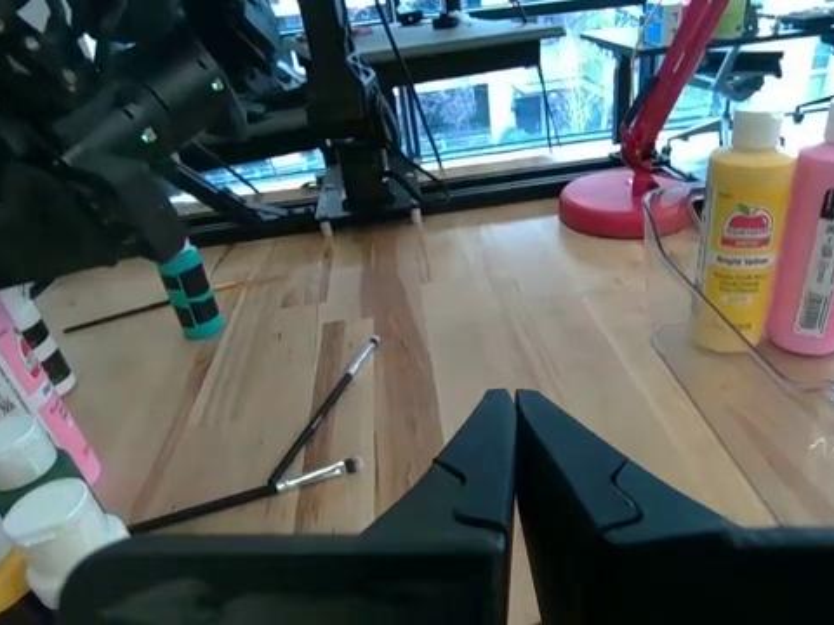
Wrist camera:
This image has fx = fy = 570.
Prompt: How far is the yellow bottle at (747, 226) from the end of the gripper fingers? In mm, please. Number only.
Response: 299

